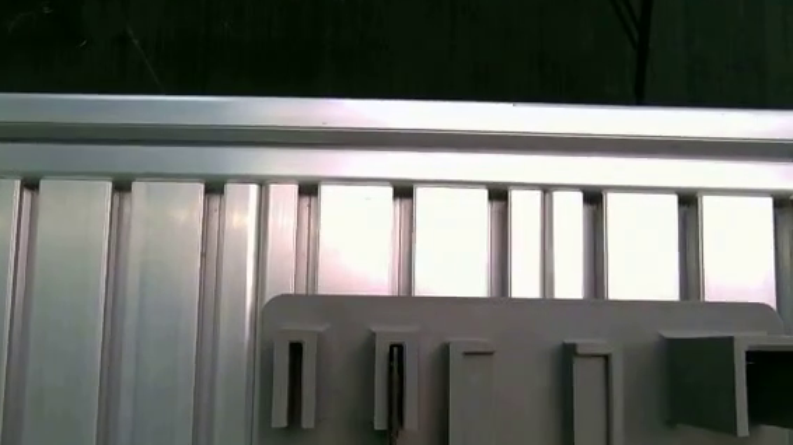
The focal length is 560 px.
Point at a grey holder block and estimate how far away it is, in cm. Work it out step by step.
Pixel: (729, 379)
Edge pixels: (728, 335), (728, 434)
Apparent size = 434 - 335 = 99 px
True size ≈ 3.3 cm
Distance from the camera = focal length · true size / apparent size = 560 · 3.3 / 99 = 18.7 cm
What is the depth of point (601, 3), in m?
1.02
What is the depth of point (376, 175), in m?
0.23
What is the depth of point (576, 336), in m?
0.22
